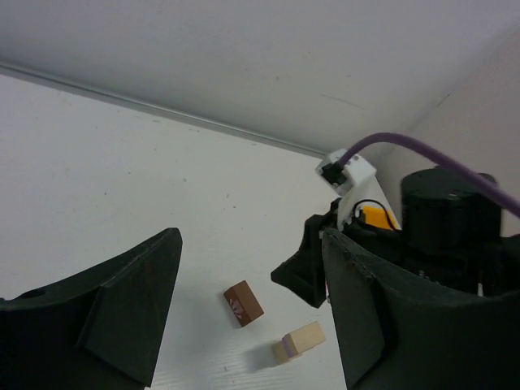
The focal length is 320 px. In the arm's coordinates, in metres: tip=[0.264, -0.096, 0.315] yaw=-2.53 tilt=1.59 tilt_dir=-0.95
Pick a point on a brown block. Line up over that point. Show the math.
Brown block: pixel (240, 298)
Spot straight below the gripper: (122, 370)
Offset right in the image ≈ 0.133 m
Offset up in the image ≈ 0.104 m
Image right, in the arm's axes = (cos(yaw), sin(yaw)) = (cos(-2.53), sin(-2.53)) = (-0.819, -0.574)
Image up, in the arm's axes = (-sin(yaw), cos(yaw)) = (0.574, -0.819)
Move = offset right × image right + offset up × image up = 0.133 × (-0.819, -0.574) + 0.104 × (0.574, -0.819) = (-0.049, -0.162) m
Goal = tip + move = (0.264, -0.096) + (-0.049, -0.162) = (0.215, -0.258) m
Length of the move = √((-0.049)² + (-0.162)²) = 0.169 m
Lined up already (within 0.02 m)? 0.169 ≥ 0.02, so no
